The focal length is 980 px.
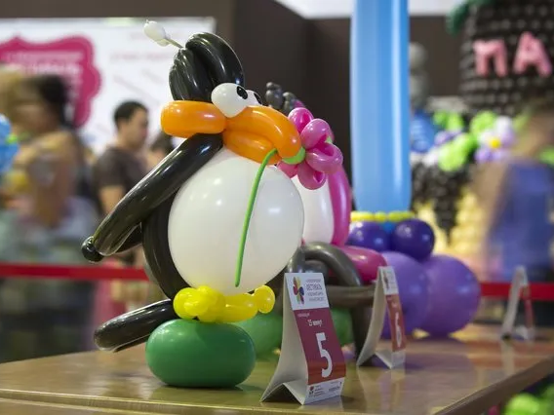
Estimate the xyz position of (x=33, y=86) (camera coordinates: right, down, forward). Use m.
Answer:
(-1.53, -0.76, 6.17)

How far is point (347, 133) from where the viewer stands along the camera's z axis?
716 cm

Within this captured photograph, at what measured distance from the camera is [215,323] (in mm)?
1554

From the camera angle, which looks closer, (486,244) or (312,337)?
(312,337)

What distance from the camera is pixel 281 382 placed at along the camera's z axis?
1408 millimetres

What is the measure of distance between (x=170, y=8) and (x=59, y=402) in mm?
4940

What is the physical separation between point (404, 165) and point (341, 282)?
0.94 metres

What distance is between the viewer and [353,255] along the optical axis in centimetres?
213

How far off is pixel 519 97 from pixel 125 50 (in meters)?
2.41

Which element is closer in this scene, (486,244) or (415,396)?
(415,396)

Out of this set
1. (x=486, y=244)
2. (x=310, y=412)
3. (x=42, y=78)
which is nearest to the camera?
(x=310, y=412)

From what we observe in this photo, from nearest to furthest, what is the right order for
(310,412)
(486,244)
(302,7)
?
(310,412)
(486,244)
(302,7)

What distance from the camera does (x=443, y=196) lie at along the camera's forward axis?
18.8 feet

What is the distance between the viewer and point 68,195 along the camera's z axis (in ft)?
19.4

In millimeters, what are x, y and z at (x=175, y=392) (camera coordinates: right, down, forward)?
(-154, 279, 1481)

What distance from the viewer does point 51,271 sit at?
5.03 metres

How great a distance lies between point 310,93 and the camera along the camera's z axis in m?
7.30

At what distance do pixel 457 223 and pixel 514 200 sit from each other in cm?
65

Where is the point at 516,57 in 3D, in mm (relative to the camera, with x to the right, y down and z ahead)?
(1390, -869, 5659)

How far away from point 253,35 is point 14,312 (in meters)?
2.26

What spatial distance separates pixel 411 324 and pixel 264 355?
0.59 metres

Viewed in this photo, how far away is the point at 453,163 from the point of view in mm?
5632

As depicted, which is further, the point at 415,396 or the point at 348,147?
the point at 348,147
